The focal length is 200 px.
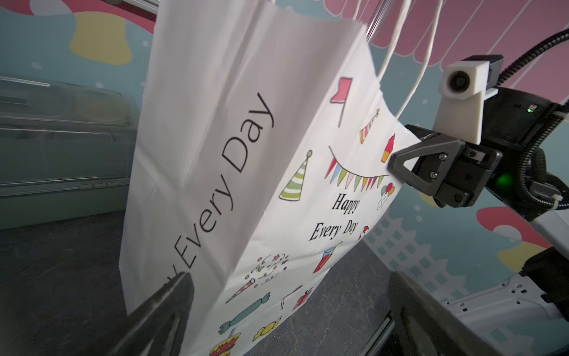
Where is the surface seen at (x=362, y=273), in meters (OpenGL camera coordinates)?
(0.257, -0.320, -0.676)

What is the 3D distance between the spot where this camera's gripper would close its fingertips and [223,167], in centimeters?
7.7

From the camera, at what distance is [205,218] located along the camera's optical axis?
5.66 inches

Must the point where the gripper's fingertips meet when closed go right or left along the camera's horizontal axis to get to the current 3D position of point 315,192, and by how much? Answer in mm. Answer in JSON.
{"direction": "right", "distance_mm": 20}

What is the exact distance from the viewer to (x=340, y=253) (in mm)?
260

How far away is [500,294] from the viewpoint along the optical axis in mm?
397

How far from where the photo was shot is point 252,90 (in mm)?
110

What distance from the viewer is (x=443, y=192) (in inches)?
9.00

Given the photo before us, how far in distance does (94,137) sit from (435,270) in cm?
101.9

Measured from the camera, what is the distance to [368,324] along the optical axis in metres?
0.537

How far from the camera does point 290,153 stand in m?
0.104

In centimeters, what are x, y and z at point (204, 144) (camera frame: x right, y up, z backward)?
(-5.6, 1.8, -13.5)

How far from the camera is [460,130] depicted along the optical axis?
0.230 m

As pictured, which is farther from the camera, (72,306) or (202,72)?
(72,306)

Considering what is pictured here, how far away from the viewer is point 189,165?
5.72 inches

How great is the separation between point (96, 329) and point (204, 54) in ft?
1.472

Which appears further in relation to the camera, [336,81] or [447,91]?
[447,91]

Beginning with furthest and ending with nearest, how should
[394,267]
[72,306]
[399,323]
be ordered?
[394,267], [72,306], [399,323]

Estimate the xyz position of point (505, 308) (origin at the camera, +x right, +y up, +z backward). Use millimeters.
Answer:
(420, -247, -382)

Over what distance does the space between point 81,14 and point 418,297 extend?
68.1cm

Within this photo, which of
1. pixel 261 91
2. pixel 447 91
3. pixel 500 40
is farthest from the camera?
pixel 500 40

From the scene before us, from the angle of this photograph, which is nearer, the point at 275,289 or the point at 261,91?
the point at 261,91

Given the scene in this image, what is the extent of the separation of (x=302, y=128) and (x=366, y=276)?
28.26 inches

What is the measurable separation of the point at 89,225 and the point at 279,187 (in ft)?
1.791

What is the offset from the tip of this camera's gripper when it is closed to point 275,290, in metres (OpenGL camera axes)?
(-0.012, -0.062, -0.107)

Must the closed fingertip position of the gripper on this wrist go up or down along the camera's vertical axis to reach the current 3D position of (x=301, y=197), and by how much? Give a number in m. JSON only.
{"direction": "up", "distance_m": 0.035}

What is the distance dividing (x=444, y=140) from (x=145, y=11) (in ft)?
2.104
